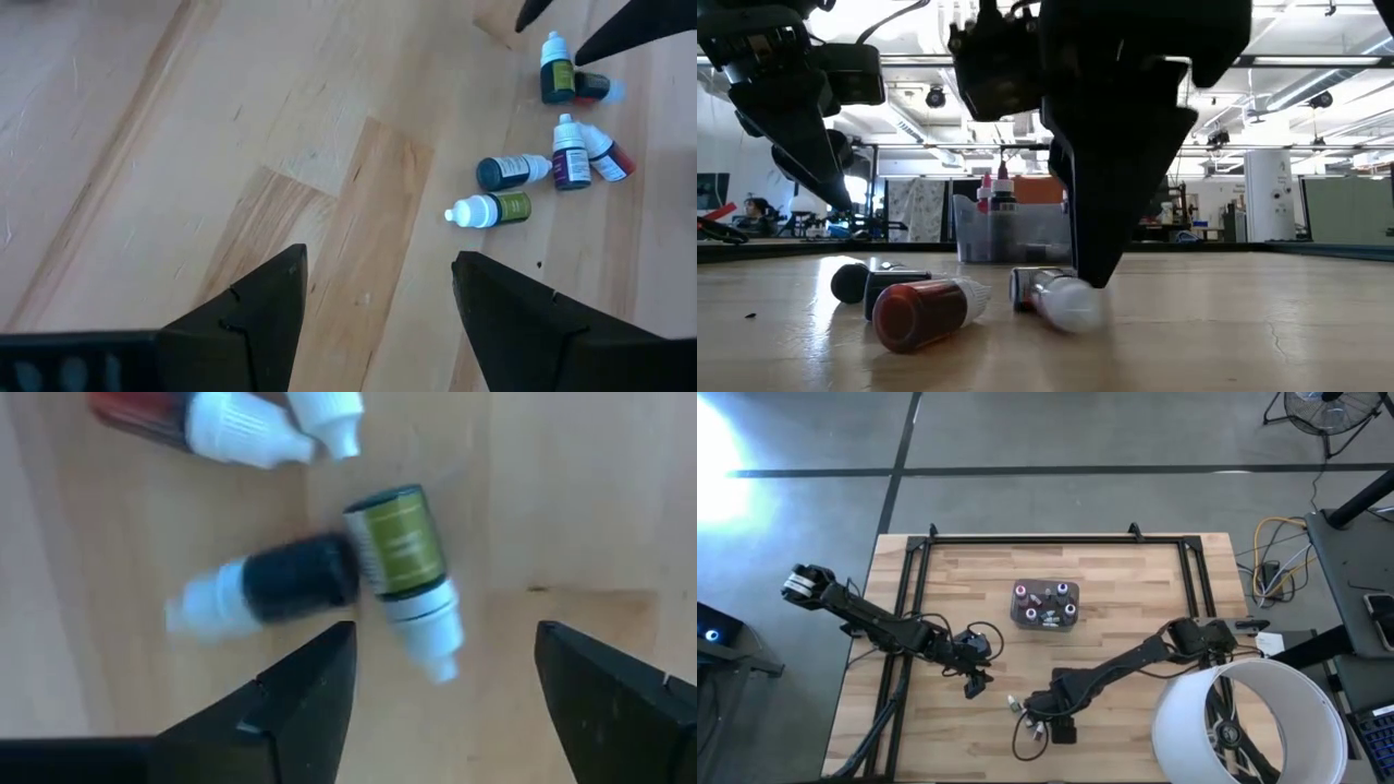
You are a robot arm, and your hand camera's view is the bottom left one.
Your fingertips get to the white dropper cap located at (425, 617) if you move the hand 8 mm left, 10 mm up and 4 mm back.
